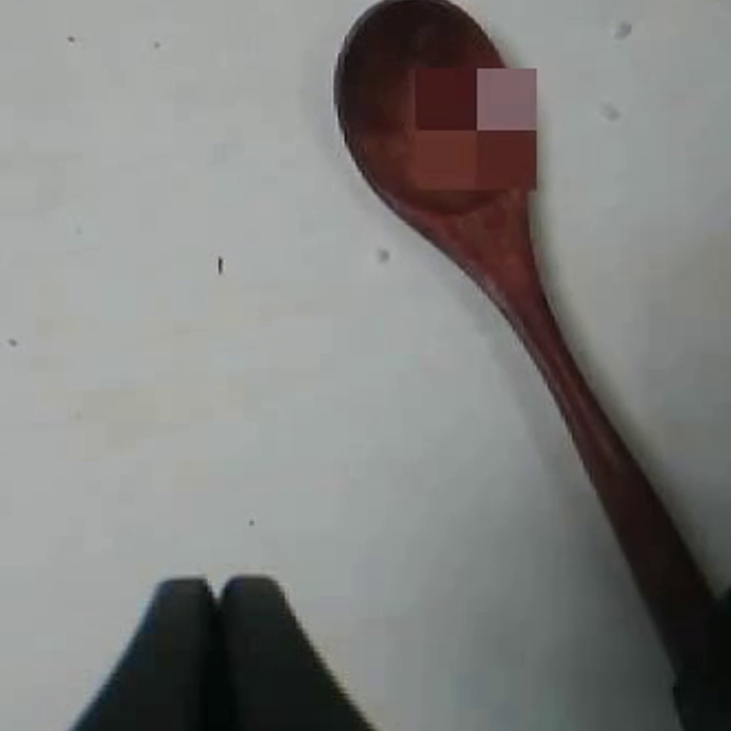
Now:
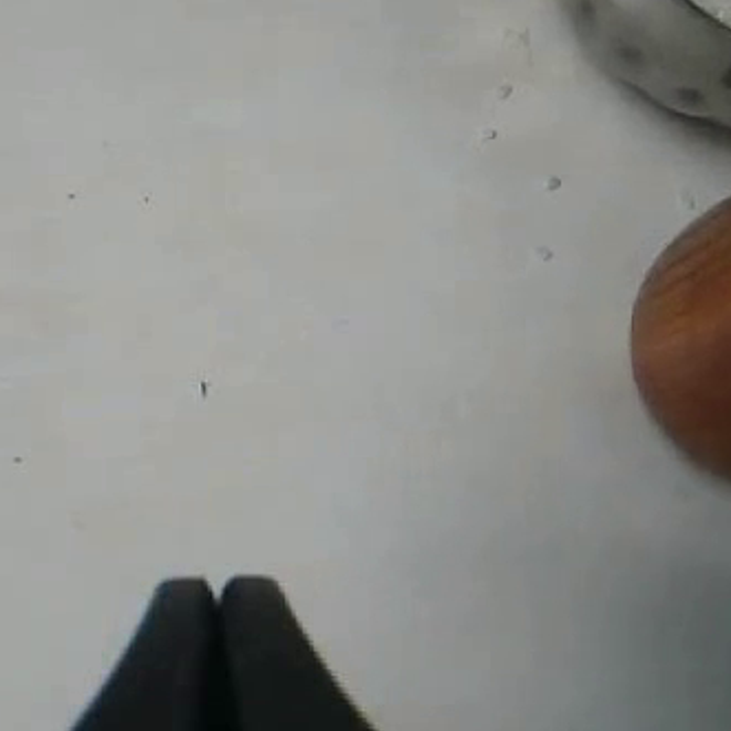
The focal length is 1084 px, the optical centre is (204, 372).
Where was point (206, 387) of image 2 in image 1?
[222, 264]
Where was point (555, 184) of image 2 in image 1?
[625, 30]
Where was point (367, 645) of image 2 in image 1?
[396, 551]
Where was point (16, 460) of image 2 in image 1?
[11, 347]
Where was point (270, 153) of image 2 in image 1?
out of view
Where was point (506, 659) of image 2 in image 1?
[547, 565]
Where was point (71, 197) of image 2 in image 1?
[70, 44]
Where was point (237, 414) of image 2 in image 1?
[257, 296]
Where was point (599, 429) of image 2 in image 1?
[661, 315]
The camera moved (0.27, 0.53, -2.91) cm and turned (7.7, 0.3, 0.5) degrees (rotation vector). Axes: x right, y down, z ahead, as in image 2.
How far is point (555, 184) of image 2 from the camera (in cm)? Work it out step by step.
In image 1: (625, 30)
Lens distortion: small
Corrected for the turn = (625, 30) rotated by (-7.7, -0.3, -0.5) degrees = (603, 182)
Shift in x = 603 - 555 = 48 px
Pixels from centre = 603 - 204 = 399 px
Depth = (focal length · move right - pixels from centre · move ahead) / shift = (1084 · 0.27 - 399 · (-2.91)) / 48 = (292.68 - (-1161.09)) / 48 = 1453.77 / 48 = 30.3 cm
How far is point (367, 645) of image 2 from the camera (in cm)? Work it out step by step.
In image 1: (396, 551)
Lens distortion: small
Corrected for the turn = (396, 551) rotated by (-7.7, -0.3, -0.5) degrees = (398, 703)
Shift in y = 703 - 645 = 58 px
Pixels from centre = 703 - 372 = 331 px
Depth = (focal length · move down - pixels from centre · move ahead) / shift = (1084 · 0.53 - 331 · (-2.91)) / 58 = (574.52 - (-963.21)) / 58 = 1537.73 / 58 = 26.5 cm
